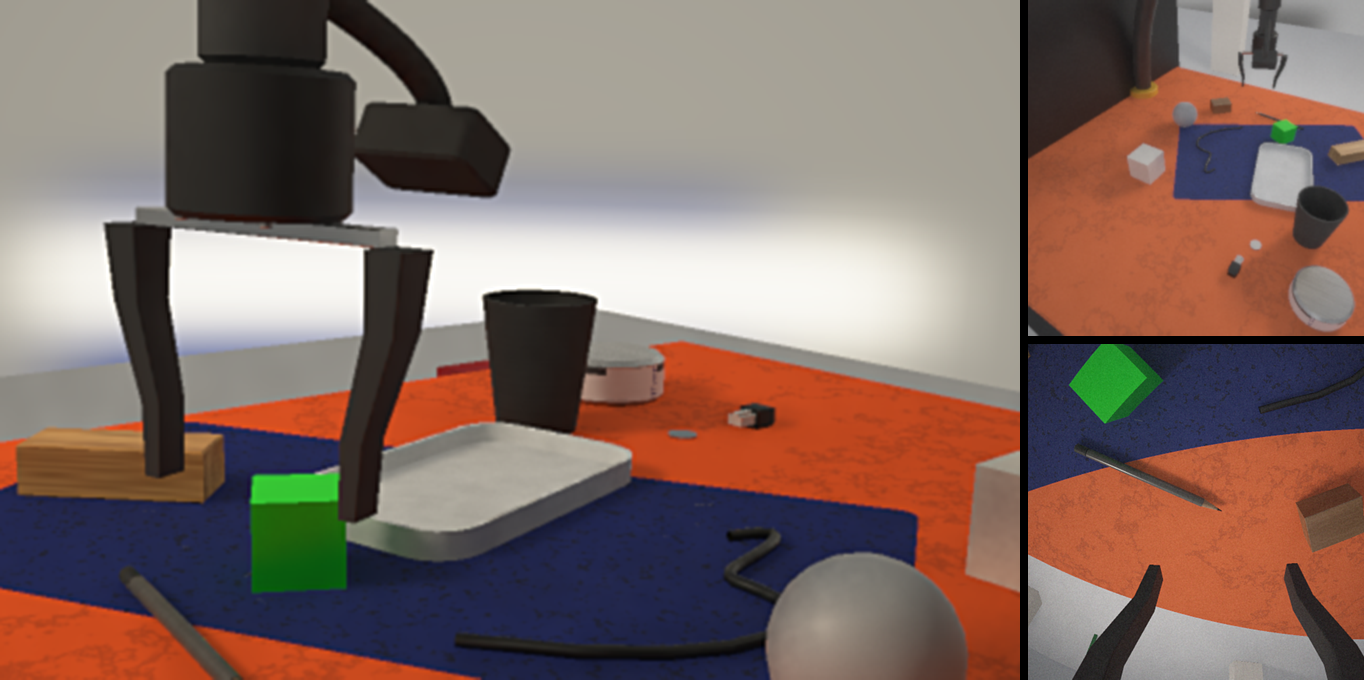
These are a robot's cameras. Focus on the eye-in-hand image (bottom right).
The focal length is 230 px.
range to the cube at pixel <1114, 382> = 13 centimetres
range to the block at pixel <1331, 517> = 17 centimetres
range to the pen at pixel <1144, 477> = 19 centimetres
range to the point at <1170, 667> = 231 centimetres
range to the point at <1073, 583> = 169 centimetres
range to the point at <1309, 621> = 9 centimetres
